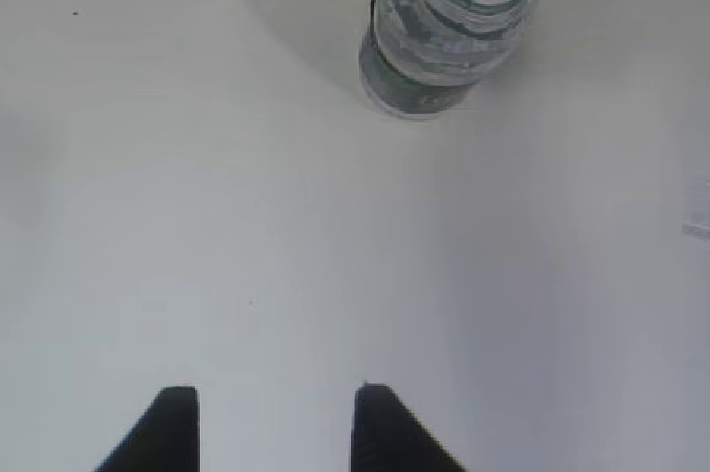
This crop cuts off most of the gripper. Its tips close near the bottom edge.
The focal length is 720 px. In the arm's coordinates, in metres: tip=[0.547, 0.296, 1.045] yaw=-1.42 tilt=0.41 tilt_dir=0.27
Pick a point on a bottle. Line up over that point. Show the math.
Bottle: pixel (454, 5)
Spot straight below the gripper: (294, 335)
Offset right in the picture ≈ 0.056 m
Offset up in the picture ≈ 0.125 m
Picture right, in the arm's axes = (cos(yaw), sin(yaw)) = (cos(-1.42), sin(-1.42)) = (0.150, -0.989)
Picture up, in the arm's axes = (-sin(yaw), cos(yaw)) = (0.989, 0.150)
Move = offset right × picture right + offset up × picture up = 0.056 × (0.150, -0.989) + 0.125 × (0.989, 0.150) = (0.132, -0.037) m
Goal = tip + move = (0.547, 0.296) + (0.132, -0.037) = (0.679, 0.259) m
Length of the move = √(0.132² + (-0.037)²) = 0.137 m
Lined up before moving (within 0.02 m)? 0.137 ≥ 0.02, so no
